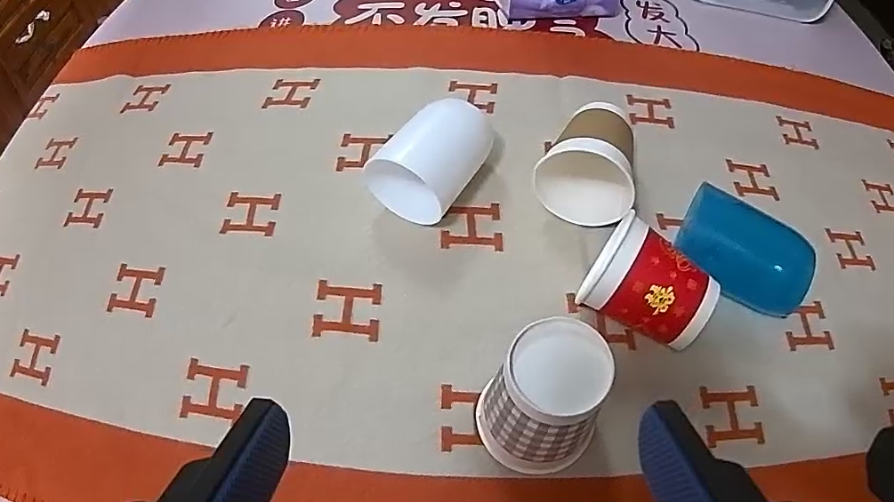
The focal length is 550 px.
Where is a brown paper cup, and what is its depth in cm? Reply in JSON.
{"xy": [588, 173], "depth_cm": 39.3}
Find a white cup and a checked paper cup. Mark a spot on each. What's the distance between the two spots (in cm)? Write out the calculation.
White cup: pixel (431, 169), depth ≈ 38.4 cm
Checked paper cup: pixel (545, 397), depth ≈ 26.0 cm
Gap in the image plane ≈ 14.5 cm
Depth gap = 38.4 − 26.0 = 12.4 cm
Distance = √(gap in the image plane² + depth gap²) = √(14.5² + 12.4²) = 19.1 cm
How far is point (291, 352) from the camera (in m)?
0.357
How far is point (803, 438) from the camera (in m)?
0.326
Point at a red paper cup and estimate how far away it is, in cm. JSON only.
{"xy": [651, 294], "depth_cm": 32.9}
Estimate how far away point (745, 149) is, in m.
0.488
